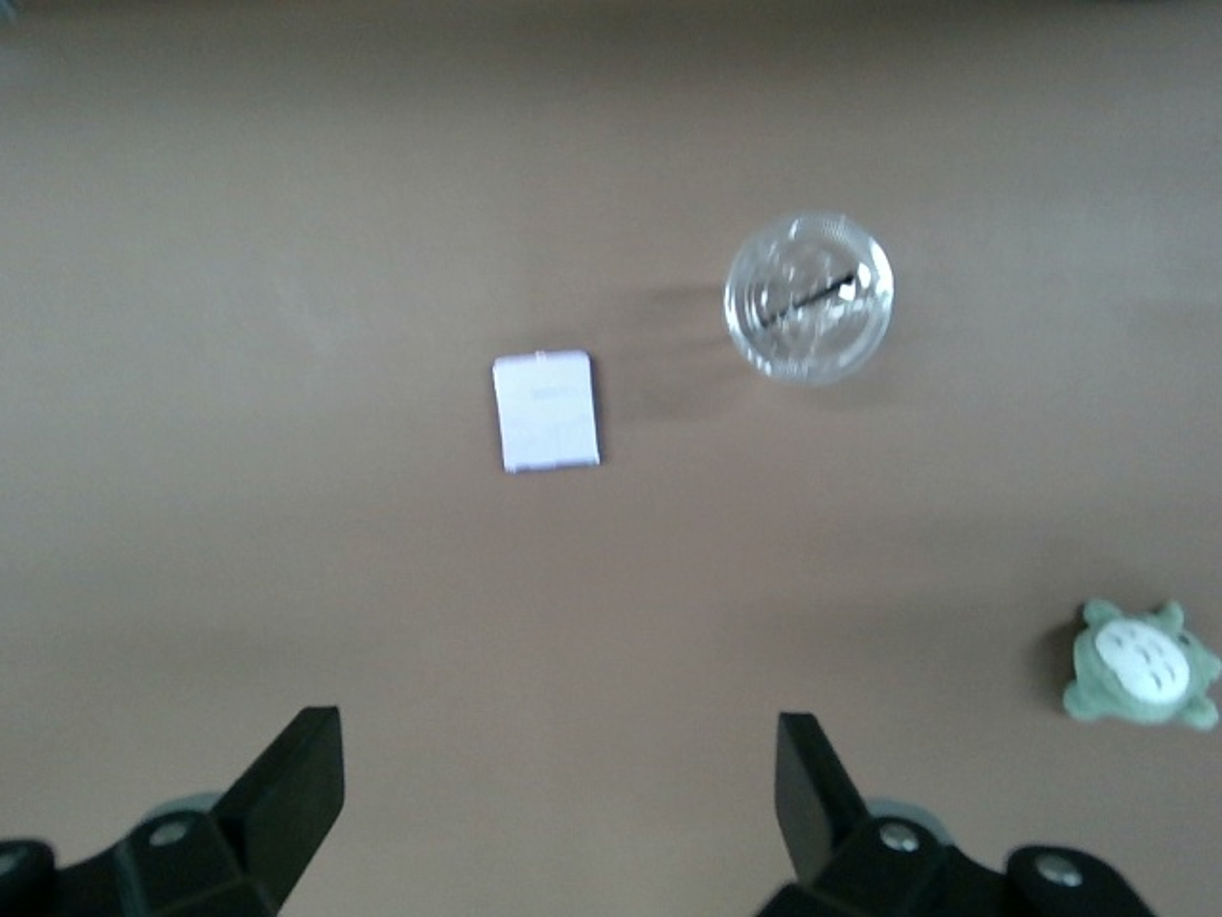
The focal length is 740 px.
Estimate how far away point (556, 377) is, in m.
0.579
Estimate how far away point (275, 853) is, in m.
0.121
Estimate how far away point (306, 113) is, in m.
0.568
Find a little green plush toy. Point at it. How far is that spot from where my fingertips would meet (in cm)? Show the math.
Where the fingertips would meet: pixel (567, 730), depth ≈ 16.4 cm
Little green plush toy: pixel (1142, 669), depth ≈ 52.3 cm
Forward = object depth − fingertip depth = 52.3 − 16.4 = 35.9 cm
Right of the fingertips ≈ 38.8 cm
Down from the fingertips ≈ 8.9 cm
Straight-line distance = √(forward² + right² + down²) = √(35.9² + 38.8² + 8.9²) = 53.6 cm
